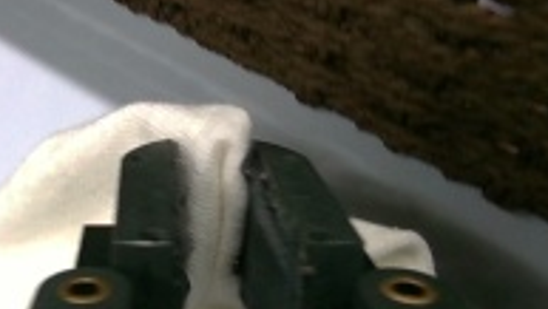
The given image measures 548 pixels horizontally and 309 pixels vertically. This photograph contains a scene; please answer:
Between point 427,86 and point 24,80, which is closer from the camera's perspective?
point 427,86

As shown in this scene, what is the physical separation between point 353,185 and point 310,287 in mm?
83

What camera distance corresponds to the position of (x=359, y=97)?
15.4 cm

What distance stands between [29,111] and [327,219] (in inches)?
4.83

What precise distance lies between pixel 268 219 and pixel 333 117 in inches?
3.32

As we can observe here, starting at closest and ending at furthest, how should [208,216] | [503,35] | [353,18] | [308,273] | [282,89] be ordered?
[308,273] < [208,216] < [503,35] < [353,18] < [282,89]

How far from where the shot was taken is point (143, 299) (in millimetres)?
72

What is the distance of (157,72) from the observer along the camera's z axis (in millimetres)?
180

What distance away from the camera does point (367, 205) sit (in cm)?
15.3

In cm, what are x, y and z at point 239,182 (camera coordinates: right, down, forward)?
(-0.6, 0.4, 9.7)

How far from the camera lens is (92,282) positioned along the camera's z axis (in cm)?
6.8

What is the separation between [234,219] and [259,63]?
0.264 ft

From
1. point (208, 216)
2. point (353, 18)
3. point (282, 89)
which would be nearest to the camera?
point (208, 216)

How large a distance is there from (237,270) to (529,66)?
0.068 meters

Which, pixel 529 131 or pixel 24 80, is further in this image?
pixel 24 80

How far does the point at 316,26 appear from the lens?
0.148 meters

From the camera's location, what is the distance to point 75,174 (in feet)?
0.330

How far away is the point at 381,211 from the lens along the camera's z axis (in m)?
0.152

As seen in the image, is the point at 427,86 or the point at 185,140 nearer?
the point at 185,140

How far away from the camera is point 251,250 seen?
9.1 centimetres

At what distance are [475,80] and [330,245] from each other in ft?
0.234

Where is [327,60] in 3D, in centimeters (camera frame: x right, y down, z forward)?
(1.2, -2.3, 15.4)

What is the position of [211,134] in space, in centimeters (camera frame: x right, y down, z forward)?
(-1.0, -0.3, 9.8)
